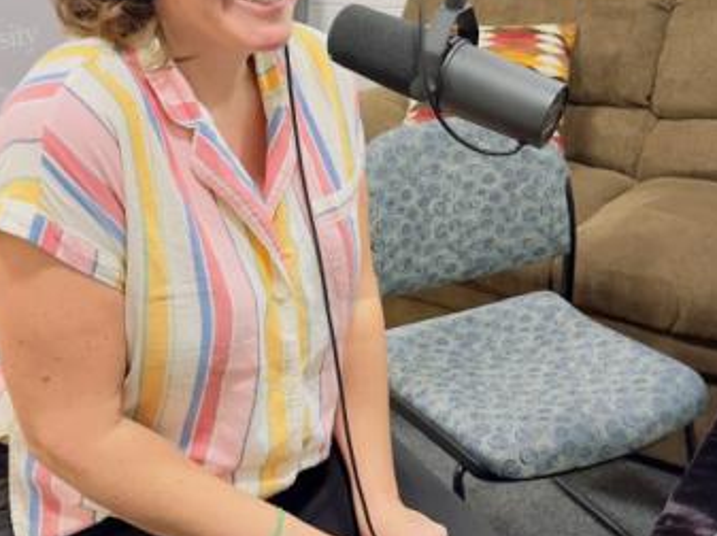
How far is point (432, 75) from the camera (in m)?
0.85
